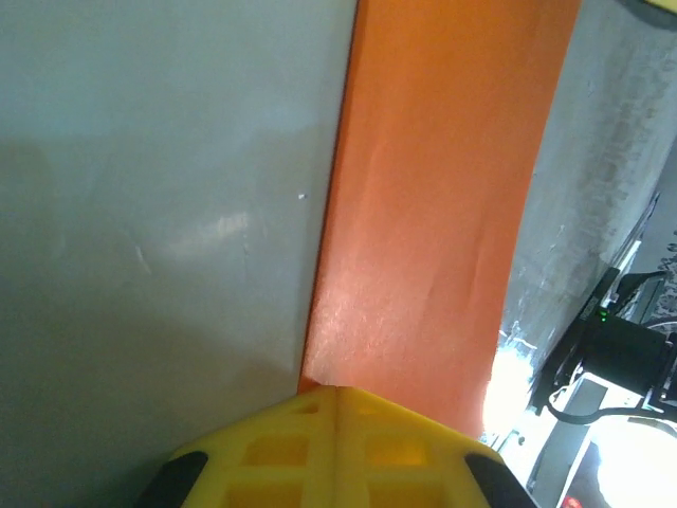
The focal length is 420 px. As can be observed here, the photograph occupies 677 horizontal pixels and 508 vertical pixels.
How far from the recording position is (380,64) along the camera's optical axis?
0.07 metres

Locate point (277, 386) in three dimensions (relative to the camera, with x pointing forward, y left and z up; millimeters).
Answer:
(79, 10, -24)

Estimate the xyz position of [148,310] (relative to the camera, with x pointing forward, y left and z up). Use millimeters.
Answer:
(53, 23, -7)

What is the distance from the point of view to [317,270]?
2.96 inches

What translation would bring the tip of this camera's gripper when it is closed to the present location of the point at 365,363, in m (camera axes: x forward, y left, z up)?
(0.007, -0.007, 0.009)

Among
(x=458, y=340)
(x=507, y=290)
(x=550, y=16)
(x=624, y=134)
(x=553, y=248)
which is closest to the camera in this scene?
(x=550, y=16)

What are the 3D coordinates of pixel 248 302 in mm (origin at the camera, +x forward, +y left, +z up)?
(65, 13, -7)

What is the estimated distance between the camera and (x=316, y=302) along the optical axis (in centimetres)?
7.8

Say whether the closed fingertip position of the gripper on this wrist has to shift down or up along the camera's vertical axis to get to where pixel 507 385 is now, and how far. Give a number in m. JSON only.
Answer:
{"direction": "down", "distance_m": 0.043}

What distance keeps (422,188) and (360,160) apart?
0.080 ft

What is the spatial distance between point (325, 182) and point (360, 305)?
32mm

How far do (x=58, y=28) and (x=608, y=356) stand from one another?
452 millimetres

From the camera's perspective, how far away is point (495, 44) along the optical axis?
94mm

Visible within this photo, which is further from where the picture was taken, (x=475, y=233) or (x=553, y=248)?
(x=553, y=248)

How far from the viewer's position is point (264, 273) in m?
0.07

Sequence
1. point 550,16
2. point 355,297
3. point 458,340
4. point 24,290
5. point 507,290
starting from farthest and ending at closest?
point 507,290 → point 458,340 → point 550,16 → point 355,297 → point 24,290

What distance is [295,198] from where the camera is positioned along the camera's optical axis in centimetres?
6.5

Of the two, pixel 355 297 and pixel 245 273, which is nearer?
pixel 245 273

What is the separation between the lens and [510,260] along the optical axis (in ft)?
0.52

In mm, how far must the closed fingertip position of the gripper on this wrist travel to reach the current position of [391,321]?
25

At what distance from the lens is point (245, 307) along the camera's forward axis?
6.5 centimetres

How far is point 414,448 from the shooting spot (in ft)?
0.23

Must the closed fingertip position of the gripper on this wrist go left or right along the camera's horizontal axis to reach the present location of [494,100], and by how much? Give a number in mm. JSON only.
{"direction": "right", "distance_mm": 40}

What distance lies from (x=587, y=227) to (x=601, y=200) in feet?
0.07

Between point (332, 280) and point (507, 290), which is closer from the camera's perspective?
point (332, 280)

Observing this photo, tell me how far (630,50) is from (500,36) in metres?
0.14

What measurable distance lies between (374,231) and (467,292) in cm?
6.5
